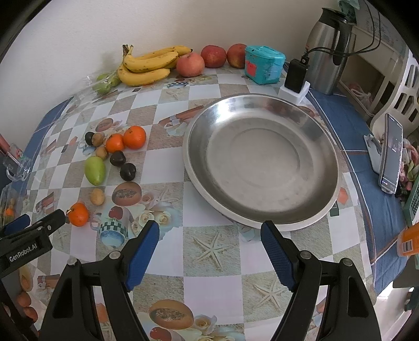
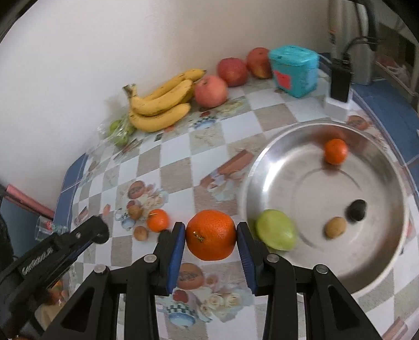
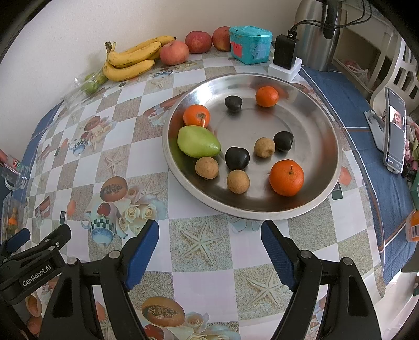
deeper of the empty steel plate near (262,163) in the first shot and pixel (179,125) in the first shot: pixel (179,125) in the first shot
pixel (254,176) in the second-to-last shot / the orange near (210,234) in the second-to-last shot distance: 11.9 centimeters
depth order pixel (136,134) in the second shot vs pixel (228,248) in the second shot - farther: pixel (136,134) in the second shot
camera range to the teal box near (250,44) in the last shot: 23.5 centimeters
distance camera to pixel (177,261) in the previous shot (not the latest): 8.4 centimeters
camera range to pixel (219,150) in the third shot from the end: 23.5 centimeters
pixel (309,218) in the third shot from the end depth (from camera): 14.9 centimeters
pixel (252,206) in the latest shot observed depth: 16.3 centimeters
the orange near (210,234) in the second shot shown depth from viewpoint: 10.8 centimeters
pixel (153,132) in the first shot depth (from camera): 26.4 centimeters
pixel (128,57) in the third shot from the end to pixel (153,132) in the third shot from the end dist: 29.3 centimeters
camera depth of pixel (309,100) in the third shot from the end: 29.7 centimeters
